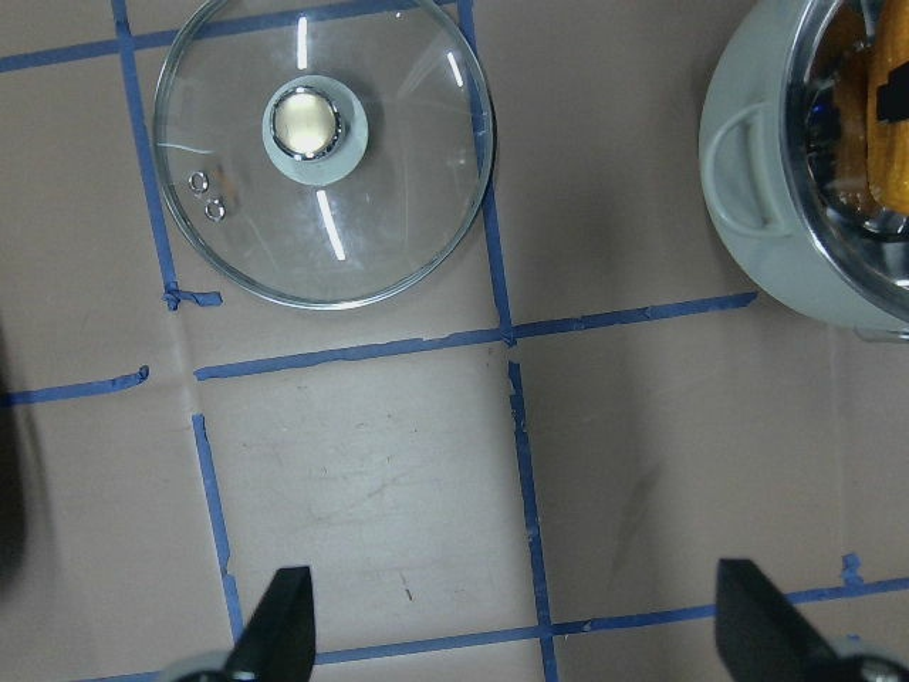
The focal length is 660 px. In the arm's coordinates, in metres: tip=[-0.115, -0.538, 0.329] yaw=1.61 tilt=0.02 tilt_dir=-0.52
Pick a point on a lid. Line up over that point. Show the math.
Lid: pixel (323, 134)
Spot straight below the gripper: (481, 364)
Error right in the picture ≈ -0.098 m
Error up in the picture ≈ 0.155 m
Picture right, in the arm's axes = (cos(yaw), sin(yaw)) = (cos(1.61), sin(1.61)) = (-0.039, 0.999)
Picture up, in the arm's axes = (-sin(yaw), cos(yaw)) = (-0.999, -0.039)
Move = error right * picture right + error up * picture up = -0.098 * (-0.039, 0.999) + 0.155 * (-0.999, -0.039) = (-0.151, -0.104) m
Goal = tip + move = (-0.115, -0.538) + (-0.151, -0.104) = (-0.266, -0.642) m
Distance to move = sqrt((-0.151)^2 + (-0.104)^2) = 0.183 m
Already lined up (within 0.02 m)? 0.183 >= 0.02, so no
